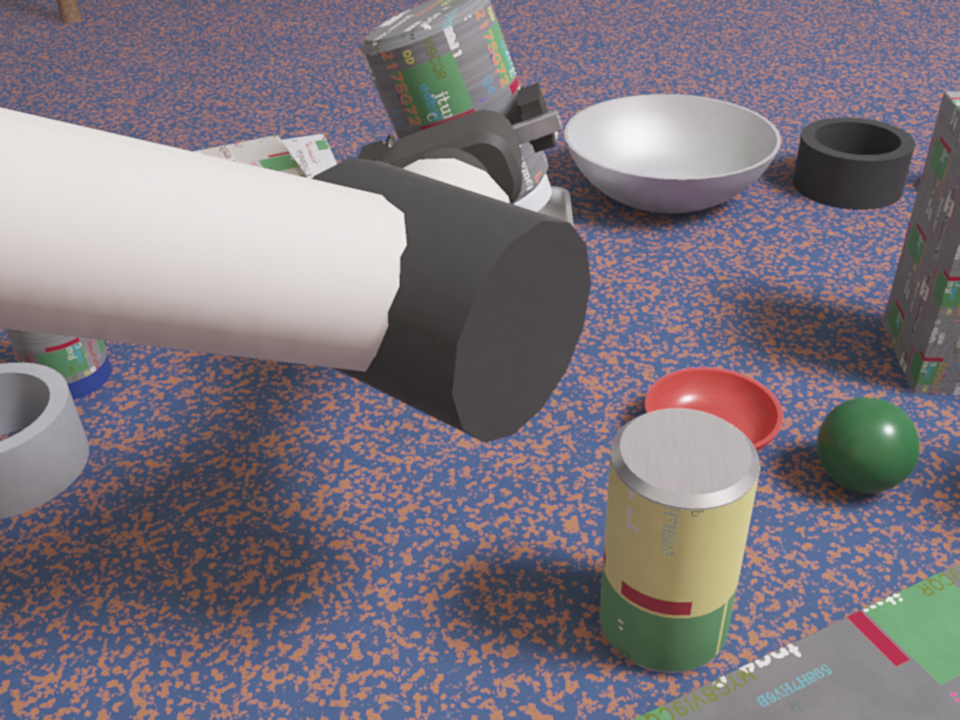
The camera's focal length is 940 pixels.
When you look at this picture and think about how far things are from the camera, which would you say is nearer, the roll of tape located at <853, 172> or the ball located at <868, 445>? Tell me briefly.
The ball is closer.
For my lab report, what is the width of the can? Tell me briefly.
It's about 6.2 cm across.
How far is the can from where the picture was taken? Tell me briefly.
It's about 41.0 cm away.
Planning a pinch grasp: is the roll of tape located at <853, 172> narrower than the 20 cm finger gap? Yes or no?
Yes
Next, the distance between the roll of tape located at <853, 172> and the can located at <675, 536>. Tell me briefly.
55.0 cm
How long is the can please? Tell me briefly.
My estimate is 13.2 cm.
